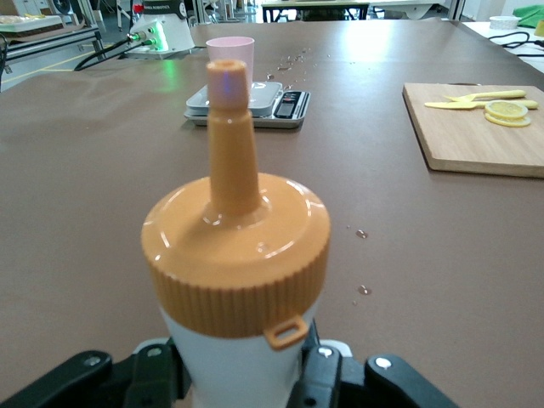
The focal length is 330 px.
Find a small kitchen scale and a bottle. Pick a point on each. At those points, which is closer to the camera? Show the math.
Small kitchen scale: at (274, 108), depth ≈ 55.1 cm
Bottle: at (235, 242), depth ≈ 8.0 cm
Depths: 8.0 < 55.1
Closer to the camera: bottle
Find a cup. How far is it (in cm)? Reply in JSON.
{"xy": [223, 47], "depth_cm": 48.9}
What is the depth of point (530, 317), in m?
0.240
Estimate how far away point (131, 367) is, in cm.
11.3
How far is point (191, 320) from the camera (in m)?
0.081
